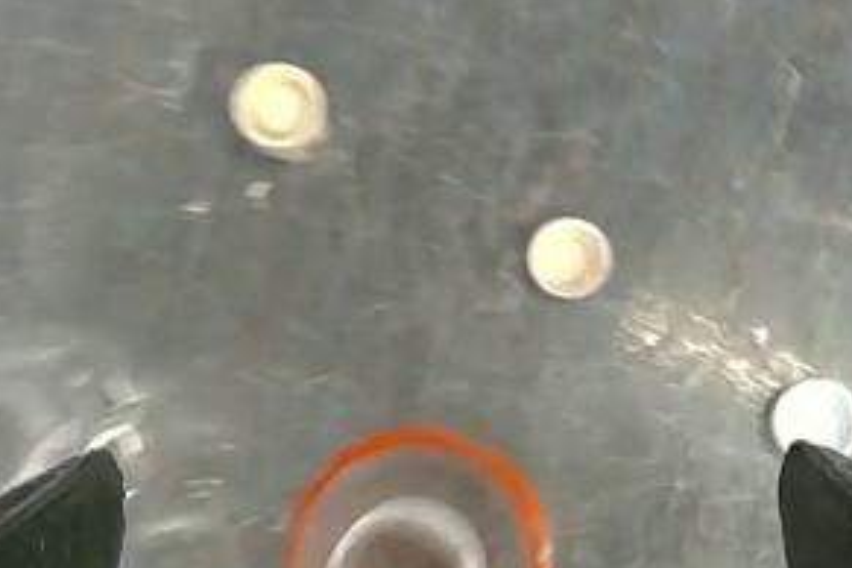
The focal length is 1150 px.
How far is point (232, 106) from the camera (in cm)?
45.6
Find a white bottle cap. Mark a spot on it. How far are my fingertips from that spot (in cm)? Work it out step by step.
Where the fingertips would meet: pixel (449, 464), depth: about 14.9 cm
White bottle cap: pixel (279, 103), depth: about 43.2 cm
Forward = object depth - fingertip depth = 43.2 - 14.9 = 28.3 cm
Right of the fingertips: about -6.7 cm
Down from the fingertips: about -10.0 cm
Straight-line distance = sqrt(forward^2 + right^2 + down^2) = sqrt(28.3^2 + (-6.7)^2 + (-10.0)^2) = 30.8 cm
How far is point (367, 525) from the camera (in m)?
0.23
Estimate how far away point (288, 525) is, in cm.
43.5
